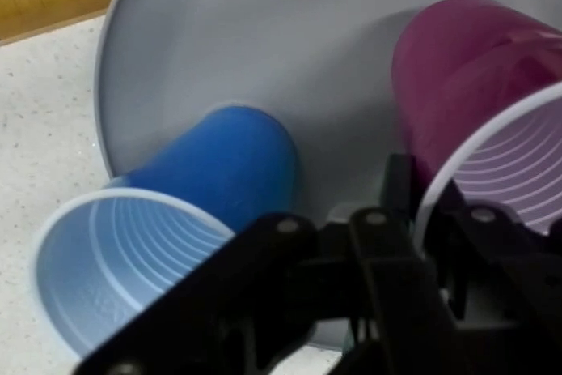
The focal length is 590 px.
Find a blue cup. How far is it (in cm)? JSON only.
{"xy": [132, 233], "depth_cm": 25.9}
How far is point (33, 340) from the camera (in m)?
0.40
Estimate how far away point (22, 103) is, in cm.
32.1
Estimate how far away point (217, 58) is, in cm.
29.3
